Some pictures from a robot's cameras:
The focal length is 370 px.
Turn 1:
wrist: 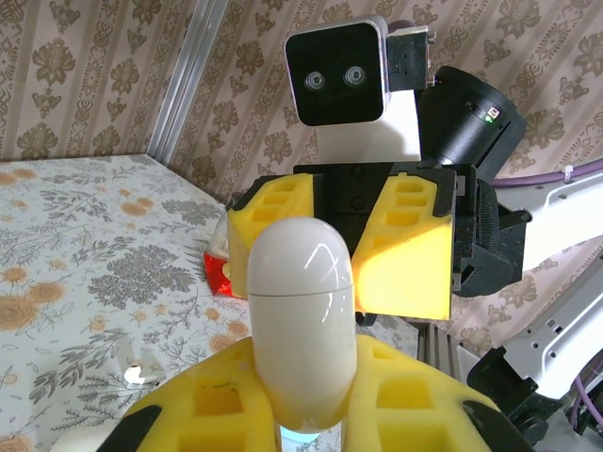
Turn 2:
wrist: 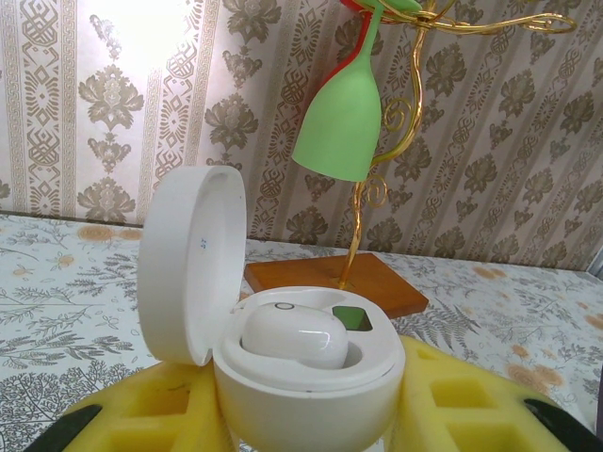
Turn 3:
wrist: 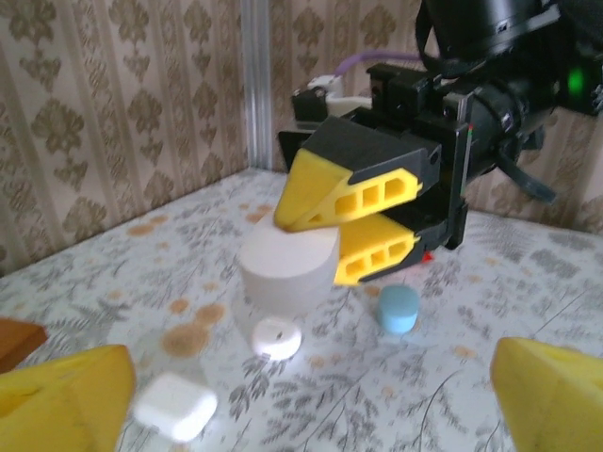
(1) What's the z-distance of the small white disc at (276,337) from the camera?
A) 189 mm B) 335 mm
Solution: B)
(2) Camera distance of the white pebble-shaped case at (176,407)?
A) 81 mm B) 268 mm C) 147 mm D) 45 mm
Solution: B)
